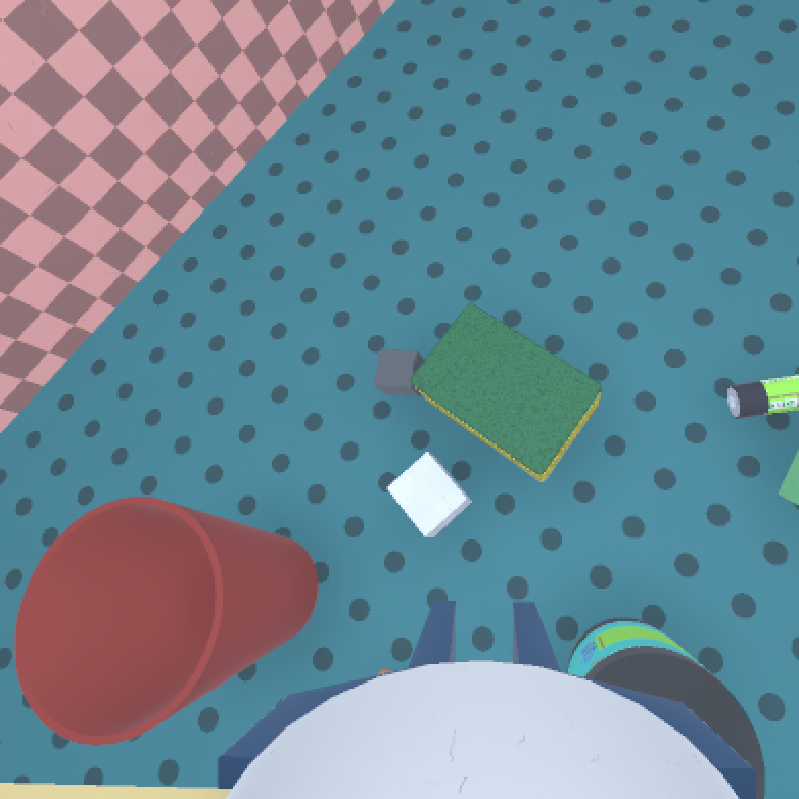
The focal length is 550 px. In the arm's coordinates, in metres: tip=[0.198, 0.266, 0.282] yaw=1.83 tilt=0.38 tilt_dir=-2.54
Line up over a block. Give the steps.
Block: pixel (430, 495)
Where the gripper would land: (535, 581)
Offset right in the picture: about -0.056 m
Offset up in the picture: about 0.044 m
Picture right, in the arm's axes = (cos(yaw), sin(yaw)) = (cos(1.83), sin(1.83)) = (-0.256, 0.967)
Picture up, in the arm's axes = (-sin(yaw), cos(yaw)) = (-0.967, -0.256)
Move = offset right * picture right + offset up * picture up = -0.056 * (-0.256, 0.967) + 0.044 * (-0.967, -0.256) = (-0.028, -0.065) m
Goal = tip + move = (0.198, 0.266) + (-0.028, -0.065) = (0.170, 0.201) m
Distance to move = sqrt((-0.028)^2 + (-0.065)^2) = 0.071 m
Lined up already (within 0.02 m)? 0.071 >= 0.02, so no
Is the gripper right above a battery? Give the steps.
Battery: pixel (797, 391)
Where the gripper would land: (535, 581)
Offset right in the picture: about 0.140 m
Offset up in the picture: about 0.096 m
Picture right, in the arm's axes = (cos(yaw), sin(yaw)) = (cos(1.83), sin(1.83)) = (-0.256, 0.967)
Picture up, in the arm's axes = (-sin(yaw), cos(yaw)) = (-0.967, -0.256)
Move = offset right * picture right + offset up * picture up = 0.140 * (-0.256, 0.967) + 0.096 * (-0.967, -0.256) = (-0.129, 0.111) m
Goal = tip + move = (0.198, 0.266) + (-0.129, 0.111) = (0.069, 0.377) m
Distance to move = sqrt((-0.129)^2 + 0.111^2) = 0.170 m
Lined up (within 0.02 m)? 0.170 >= 0.02, so no
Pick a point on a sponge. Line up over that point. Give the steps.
Sponge: pixel (507, 391)
Where the gripper would land: (535, 581)
Offset right in the picture: about -0.011 m
Offset up in the picture: about 0.097 m
Picture right, in the arm's axes = (cos(yaw), sin(yaw)) = (cos(1.83), sin(1.83)) = (-0.256, 0.967)
Picture up, in the arm's axes = (-sin(yaw), cos(yaw)) = (-0.967, -0.256)
Move = offset right * picture right + offset up * picture up = -0.011 * (-0.256, 0.967) + 0.097 * (-0.967, -0.256) = (-0.091, -0.035) m
Goal = tip + move = (0.198, 0.266) + (-0.091, -0.035) = (0.107, 0.231) m
Distance to move = sqrt((-0.091)^2 + (-0.035)^2) = 0.097 m
Lined up already (within 0.02 m)? 0.097 >= 0.02, so no
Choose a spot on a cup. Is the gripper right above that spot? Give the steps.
Cup: pixel (152, 614)
Where the gripper would land: (535, 581)
Offset right in the picture: about -0.187 m
Offset up in the picture: about -0.016 m
Picture right, in the arm's axes = (cos(yaw), sin(yaw)) = (cos(1.83), sin(1.83)) = (-0.256, 0.967)
Picture up, in the arm's axes = (-sin(yaw), cos(yaw)) = (-0.967, -0.256)
Move = offset right * picture right + offset up * picture up = -0.187 * (-0.256, 0.967) + (-0.016) * (-0.967, -0.256) = (0.063, -0.177) m
Goal = tip + move = (0.198, 0.266) + (0.063, -0.177) = (0.261, 0.089) m
Distance to move = sqrt(0.063^2 + (-0.177)^2) = 0.188 m
Lined up (within 0.02 m)? 0.188 >= 0.02, so no
